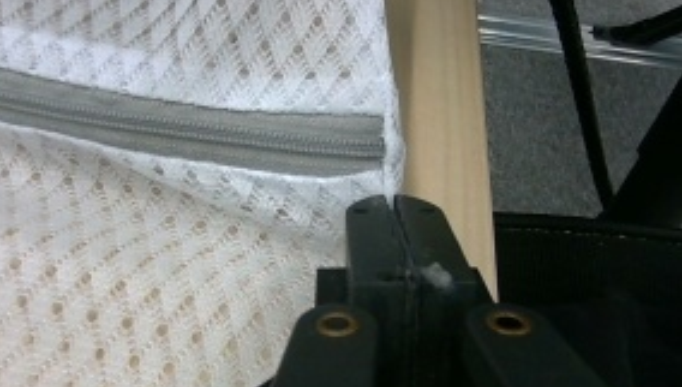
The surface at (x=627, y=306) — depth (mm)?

219mm

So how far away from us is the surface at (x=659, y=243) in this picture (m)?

0.290m

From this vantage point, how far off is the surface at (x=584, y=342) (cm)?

20.3cm

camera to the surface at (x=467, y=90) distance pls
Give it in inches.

6.3in

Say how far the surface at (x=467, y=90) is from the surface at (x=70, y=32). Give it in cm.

12.1cm

